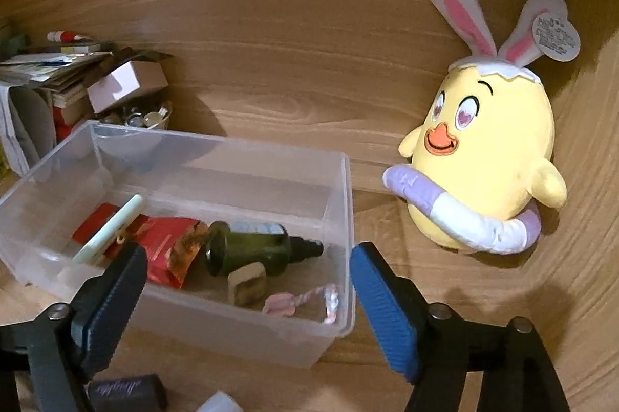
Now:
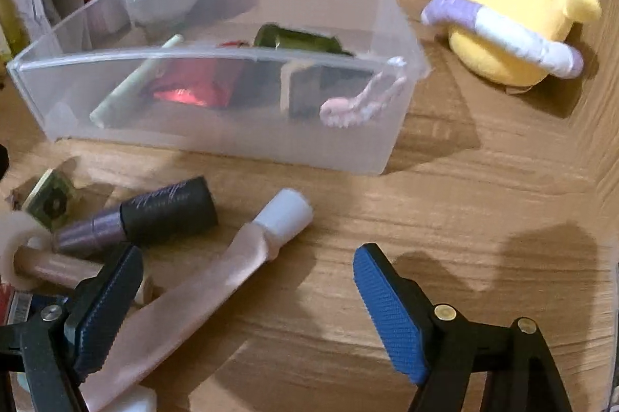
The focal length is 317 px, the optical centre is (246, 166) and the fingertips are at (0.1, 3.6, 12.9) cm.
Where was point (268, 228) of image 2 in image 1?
out of view
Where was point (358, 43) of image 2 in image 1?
[306, 225]
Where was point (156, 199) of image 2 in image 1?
[117, 392]
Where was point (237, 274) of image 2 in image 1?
out of view
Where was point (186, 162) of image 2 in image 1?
[140, 340]
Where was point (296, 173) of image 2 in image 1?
[235, 363]
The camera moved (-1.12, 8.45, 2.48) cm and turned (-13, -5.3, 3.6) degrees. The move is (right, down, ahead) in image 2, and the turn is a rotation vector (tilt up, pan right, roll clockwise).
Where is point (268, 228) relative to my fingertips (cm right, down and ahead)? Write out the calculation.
In image 1: out of view, so can't triangulate
Estimated depth ~ 13.8 cm
Right of the camera = (x - centre x) * depth / focal length = (268 - 246) * 13.8 / 317 = 1.0 cm
Down from the camera = (y - centre y) * depth / focal length = (228 - 166) * 13.8 / 317 = 2.7 cm
From the fingertips = (right, down, depth) - fingertips = (1.0, 2.7, 13.8) - (0.1, 3.6, 12.9) = (0.9, -0.9, 0.9) cm
Is that point where the fingertips would close? maybe
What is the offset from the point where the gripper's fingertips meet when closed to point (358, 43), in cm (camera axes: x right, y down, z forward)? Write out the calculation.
In image 1: (306, 225)
Lens distortion: too large to triangulate
Estimated depth ~ 26.5 cm
Right of the camera ~ 10.4 cm
Down from the camera ~ -11.5 cm
From the fingertips = (right, down, depth) - fingertips = (10.4, -11.5, 26.5) - (0.1, 3.6, 12.9) = (10.3, -15.1, 13.6) cm
Is that point where the fingertips would close? no
